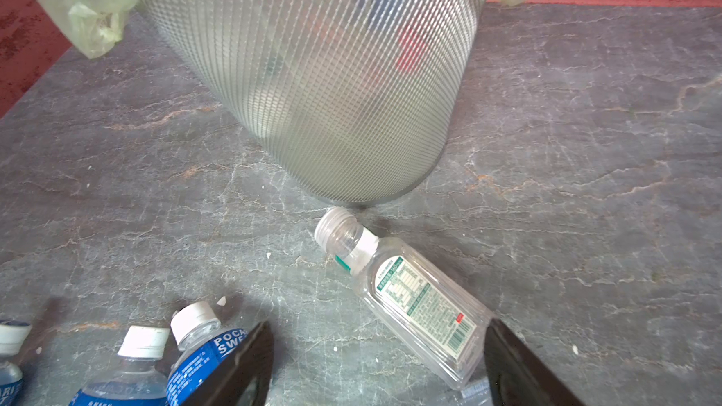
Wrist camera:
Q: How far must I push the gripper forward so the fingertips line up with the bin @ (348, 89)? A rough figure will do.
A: 10 cm
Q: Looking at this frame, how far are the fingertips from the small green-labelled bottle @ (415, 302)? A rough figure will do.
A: 12 cm
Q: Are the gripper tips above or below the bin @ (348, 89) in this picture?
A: Below
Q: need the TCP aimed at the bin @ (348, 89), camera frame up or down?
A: Up
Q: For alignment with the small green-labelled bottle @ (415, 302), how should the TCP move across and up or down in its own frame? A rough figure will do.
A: Right 3 cm, then down 8 cm
